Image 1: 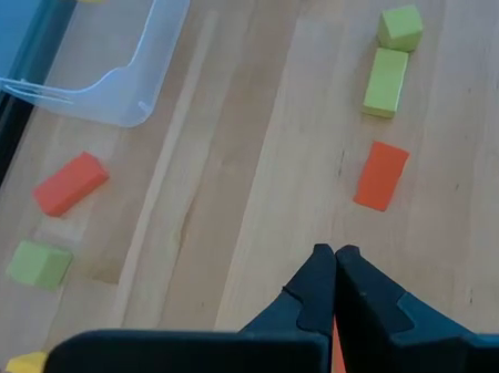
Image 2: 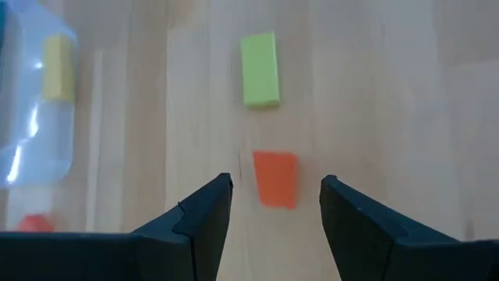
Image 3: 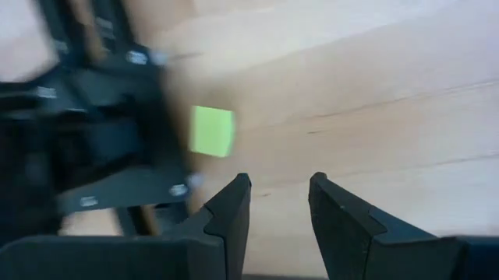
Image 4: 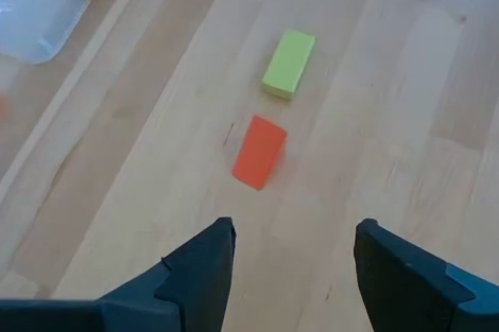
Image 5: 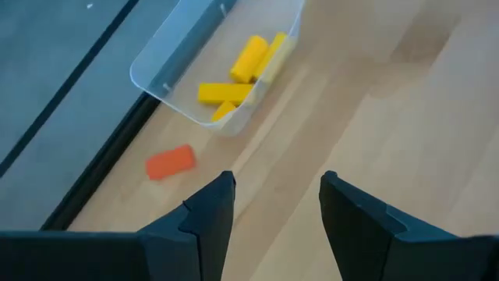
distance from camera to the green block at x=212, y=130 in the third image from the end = 7.5 inches.
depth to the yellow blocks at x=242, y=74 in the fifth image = 13.0 inches.
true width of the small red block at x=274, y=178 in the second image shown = 1.3 inches.
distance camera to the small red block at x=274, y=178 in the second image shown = 7.8 inches.
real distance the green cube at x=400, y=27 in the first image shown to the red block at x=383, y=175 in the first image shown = 5.6 inches.
